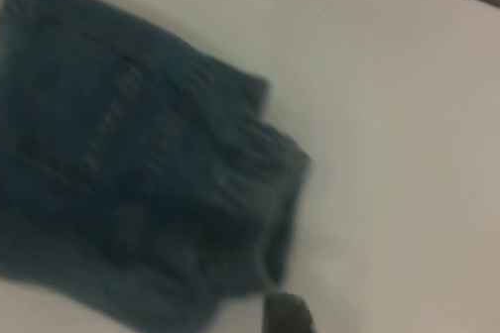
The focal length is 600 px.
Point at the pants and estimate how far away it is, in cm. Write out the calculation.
Position in the image: (103, 177)
Endpoints: (75, 298), (181, 39)
Span in the image = √((181 - 75)² + (298 - 39)²) = 280 px
True span ≈ 22.1 cm
Distance from the camera = focal length · true span / span in the image = 600 · 22.1 / 280 = 47.4 cm
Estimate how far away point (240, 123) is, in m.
0.474
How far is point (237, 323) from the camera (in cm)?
47.0
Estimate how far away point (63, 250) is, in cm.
46.1
